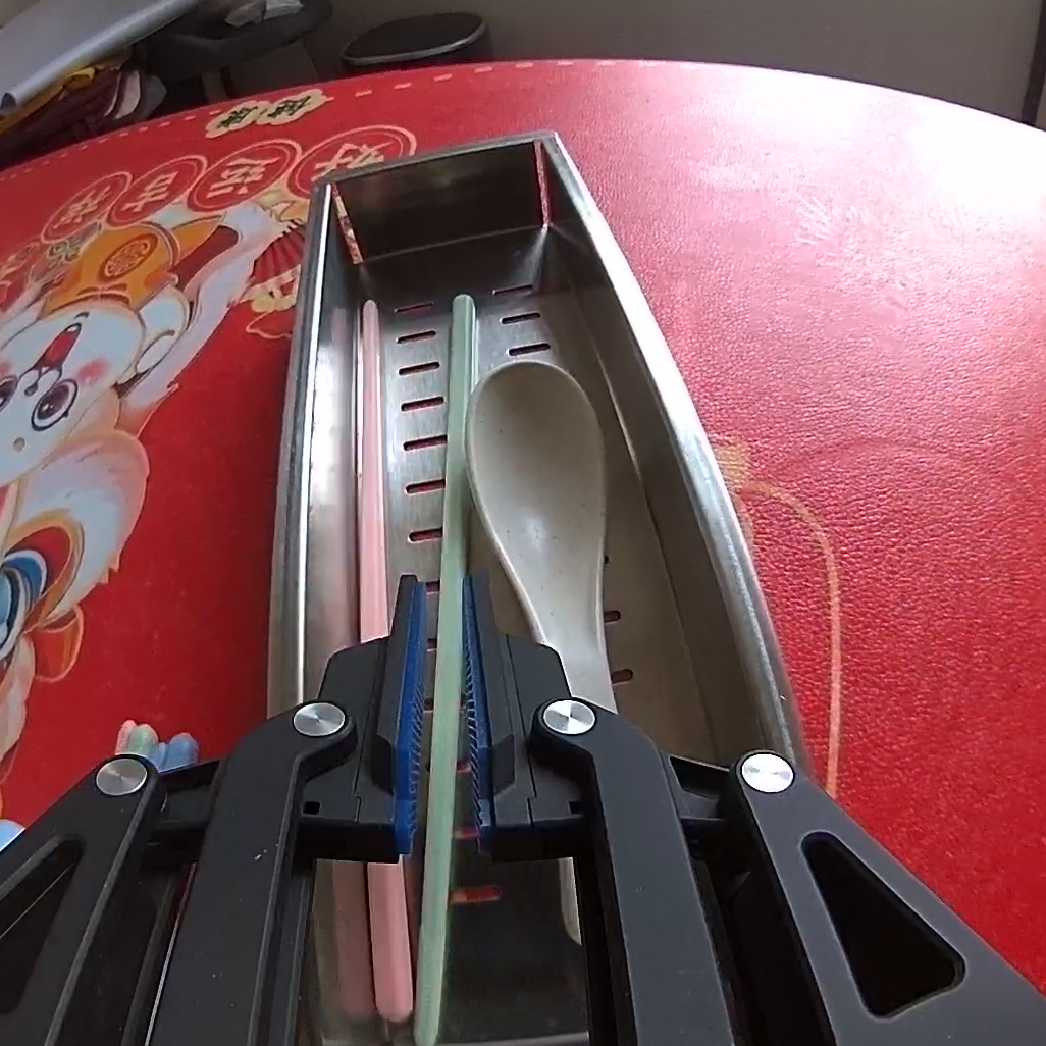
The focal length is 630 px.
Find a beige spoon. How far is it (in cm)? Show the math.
Position in the image: (532, 445)
Opposite edges: (489, 538), (605, 533)
Span in pixels = sqrt((605 - 489)^2 + (538 - 533)^2) = 116 px
Actual span: about 2.9 cm
Distance from the camera = focal length * actual span / span in pixels = 630 * 2.9 / 116 = 15.8 cm
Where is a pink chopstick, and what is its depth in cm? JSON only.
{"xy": [371, 465], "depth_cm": 18.9}
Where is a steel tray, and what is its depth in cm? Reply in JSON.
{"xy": [695, 465], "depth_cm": 12.5}
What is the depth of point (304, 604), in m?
0.125
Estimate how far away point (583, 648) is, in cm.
13.3
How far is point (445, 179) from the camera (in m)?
0.232
